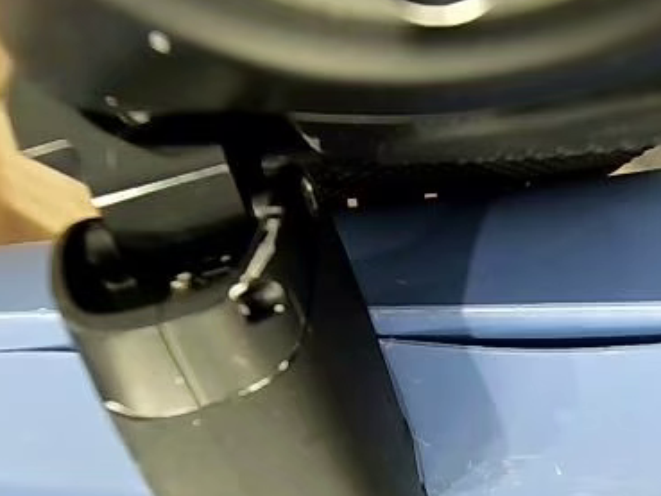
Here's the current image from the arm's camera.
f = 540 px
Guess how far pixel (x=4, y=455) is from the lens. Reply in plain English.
Looks like 110 millimeters.
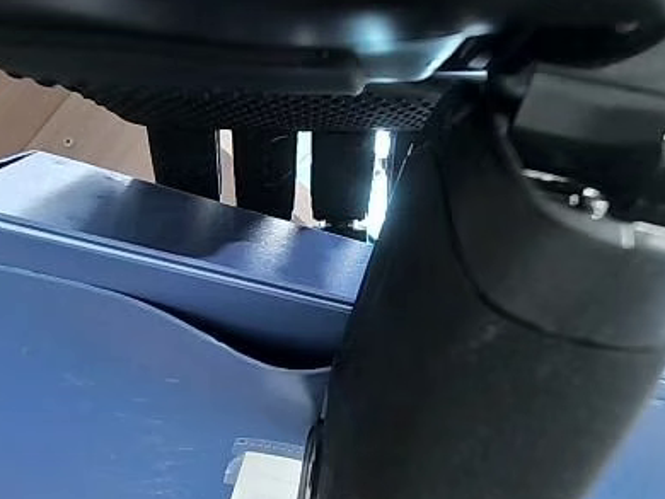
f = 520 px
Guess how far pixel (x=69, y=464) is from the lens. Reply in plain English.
Looks like 137 millimeters.
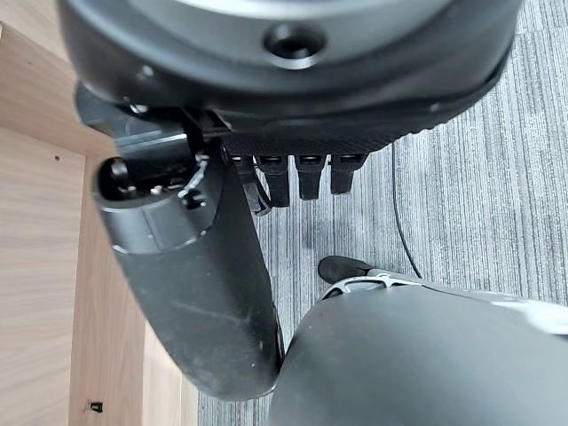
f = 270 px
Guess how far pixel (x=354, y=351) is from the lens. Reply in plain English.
Looks like 86 millimeters.
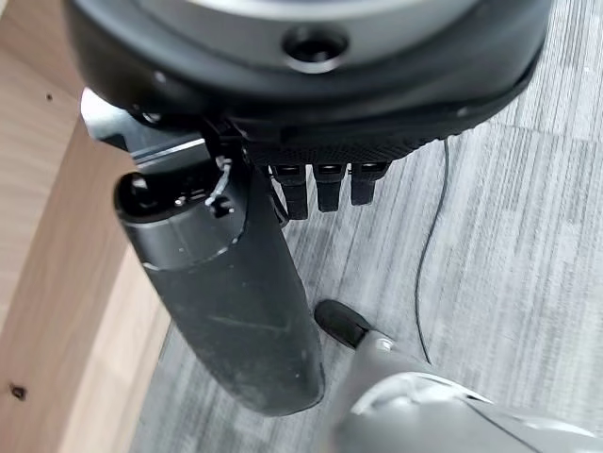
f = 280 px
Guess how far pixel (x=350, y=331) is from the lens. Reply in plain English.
Looks like 527 millimeters.
